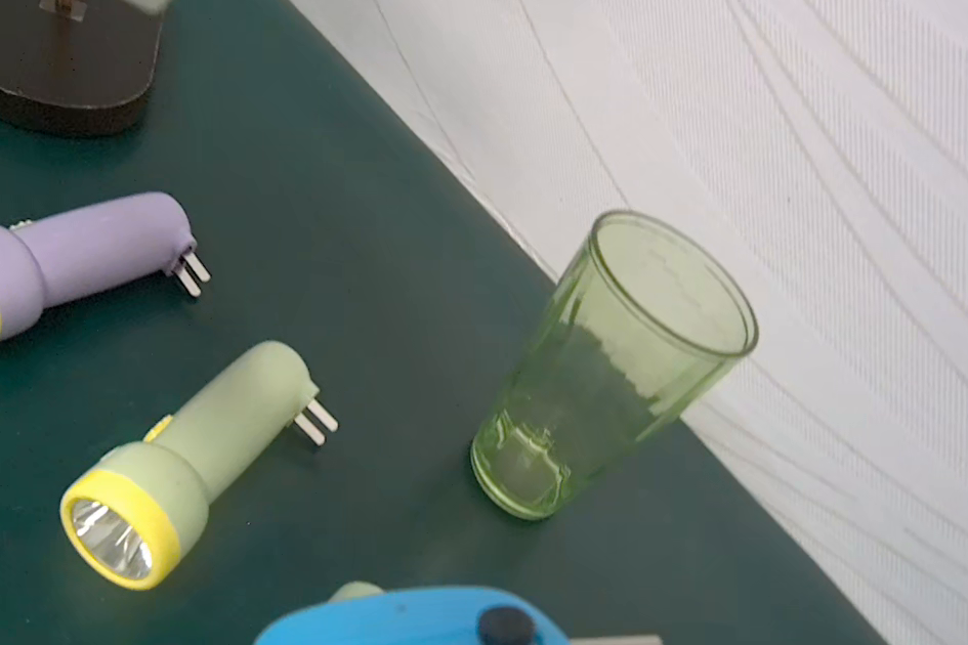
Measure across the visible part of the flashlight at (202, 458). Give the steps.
Actual size ≈ 12.4 cm
Edge pixels: (85, 559), (306, 370)
Size in the image = √((306 - 85)² + (559 - 370)²) = 291 px
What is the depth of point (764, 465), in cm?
48.6
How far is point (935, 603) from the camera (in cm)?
43.1
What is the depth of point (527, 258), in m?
0.57
